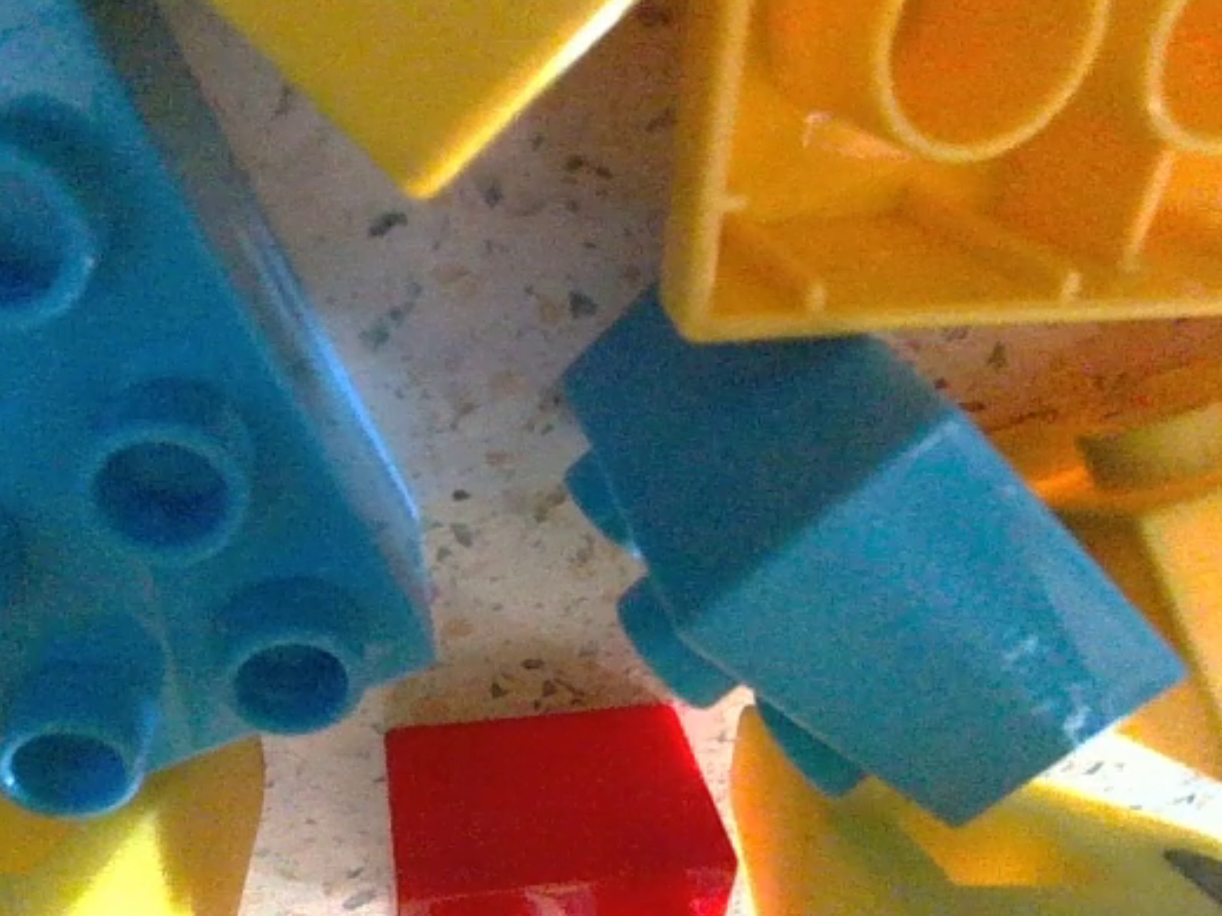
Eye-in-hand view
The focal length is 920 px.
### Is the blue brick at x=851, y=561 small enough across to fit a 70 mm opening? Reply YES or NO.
YES

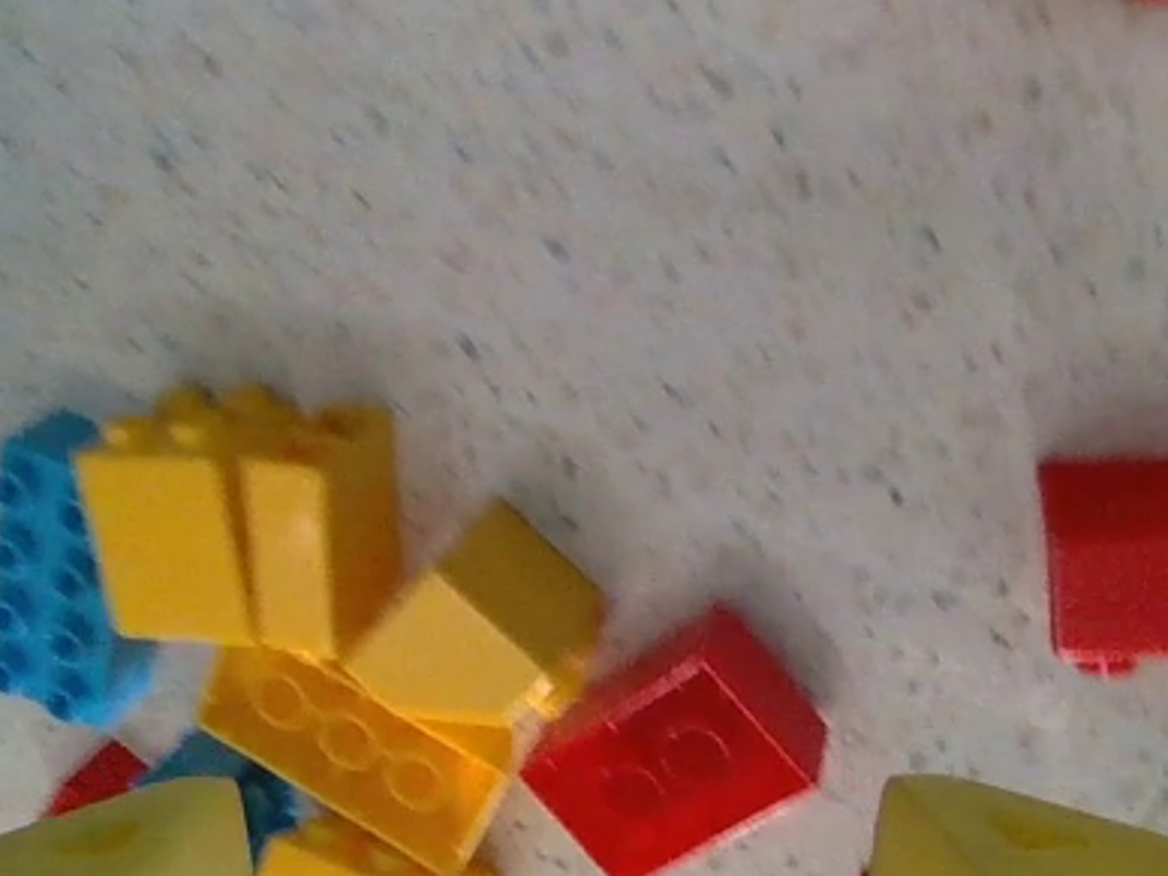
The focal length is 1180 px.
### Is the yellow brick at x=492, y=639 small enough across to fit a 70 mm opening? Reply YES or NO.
YES

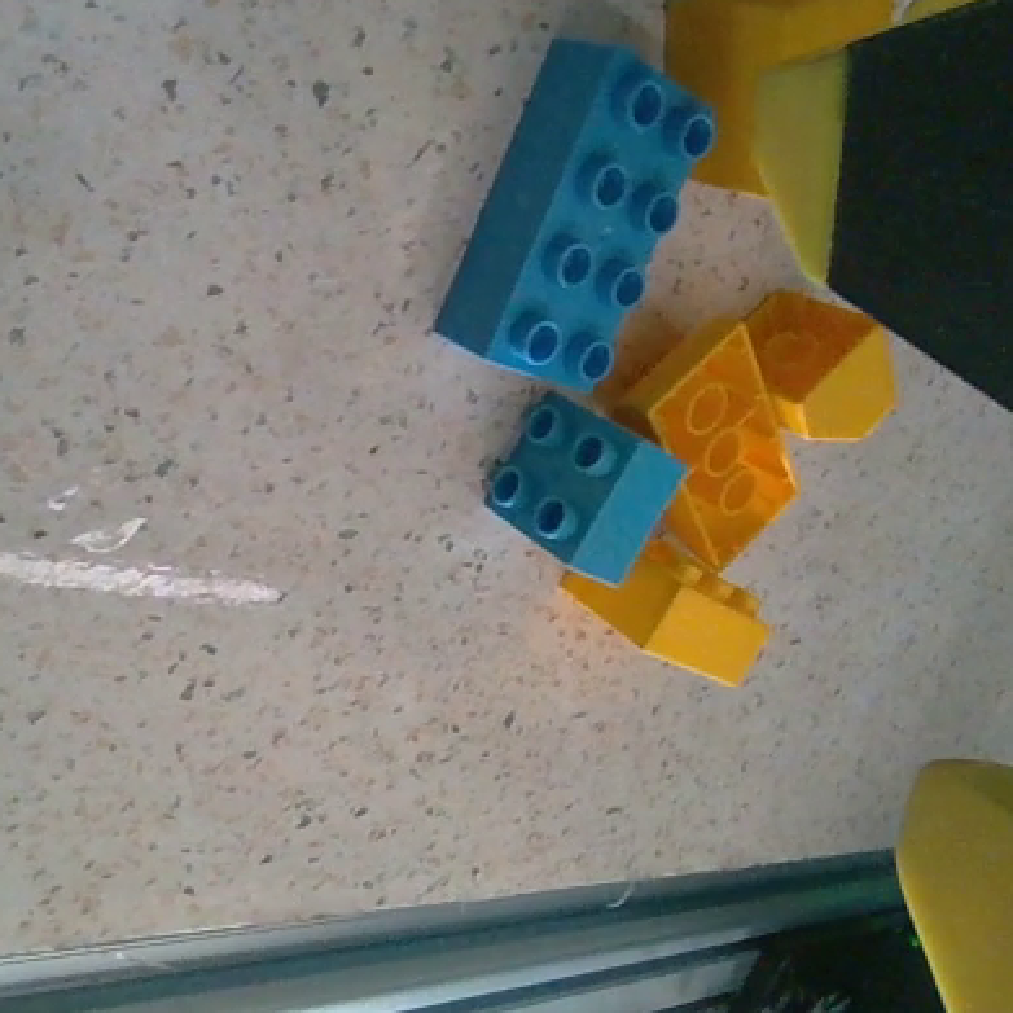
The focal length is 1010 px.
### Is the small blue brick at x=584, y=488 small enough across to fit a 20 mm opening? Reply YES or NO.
NO

